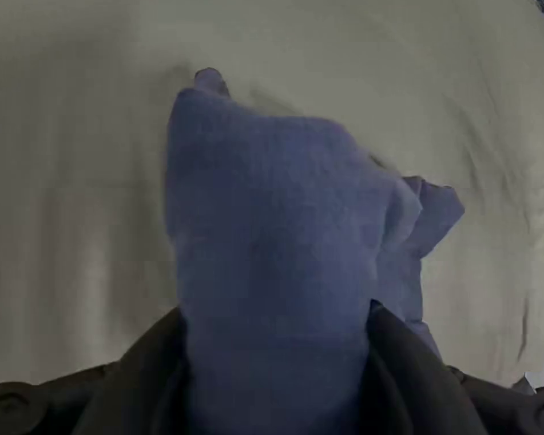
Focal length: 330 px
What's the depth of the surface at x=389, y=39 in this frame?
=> 0.259 meters
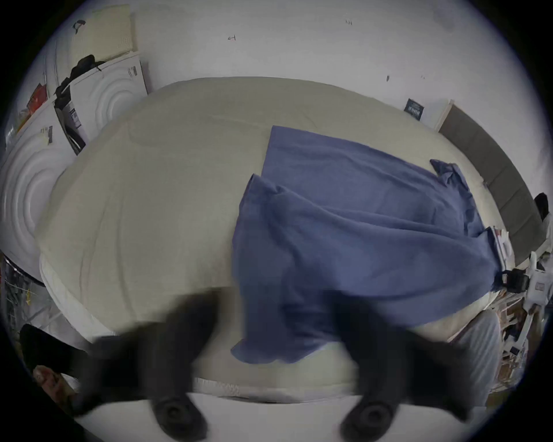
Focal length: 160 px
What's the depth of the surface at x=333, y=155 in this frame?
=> 0.243 meters
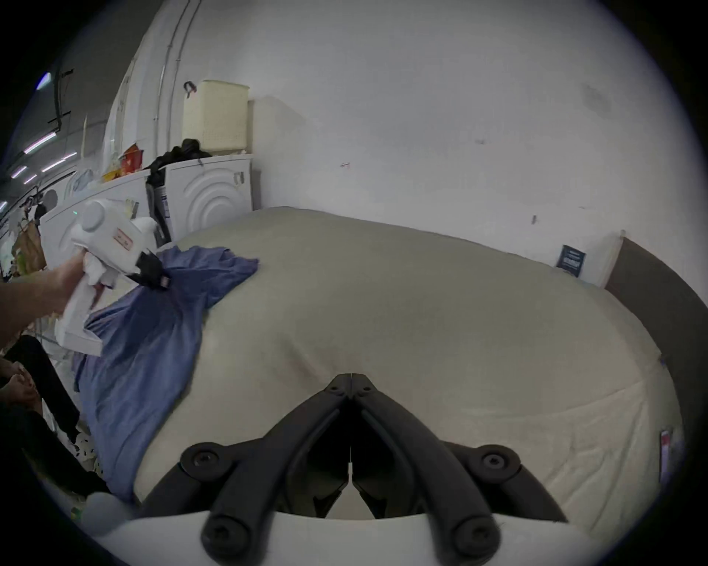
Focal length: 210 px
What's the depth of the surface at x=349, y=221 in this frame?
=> 0.952 meters
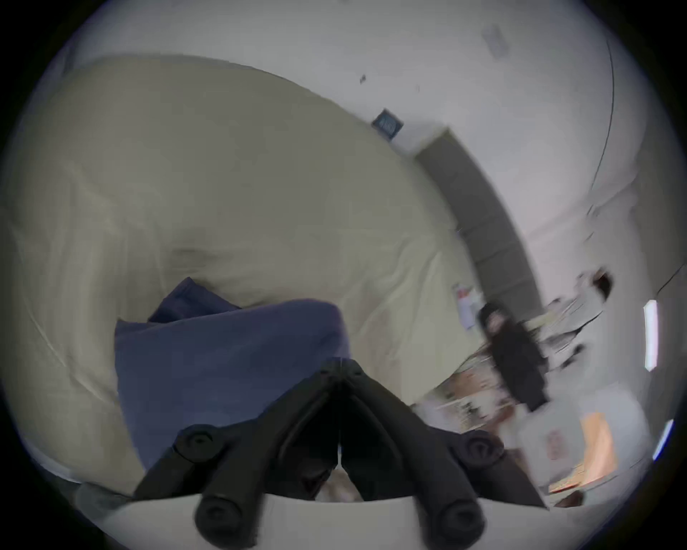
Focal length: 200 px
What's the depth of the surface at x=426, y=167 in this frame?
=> 1.028 meters
